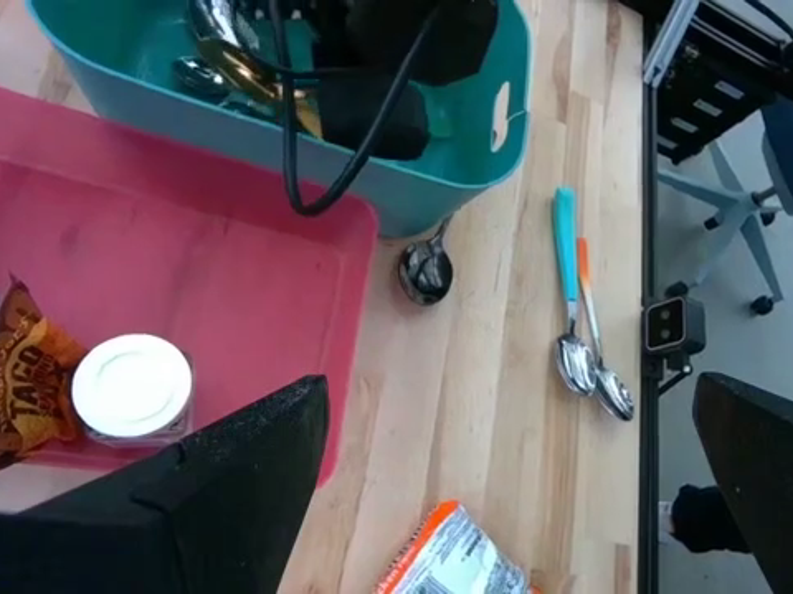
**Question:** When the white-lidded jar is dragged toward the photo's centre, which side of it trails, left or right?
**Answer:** Left

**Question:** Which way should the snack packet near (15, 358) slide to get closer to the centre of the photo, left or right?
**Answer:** Right

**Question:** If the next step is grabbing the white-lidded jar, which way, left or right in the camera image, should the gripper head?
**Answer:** Left

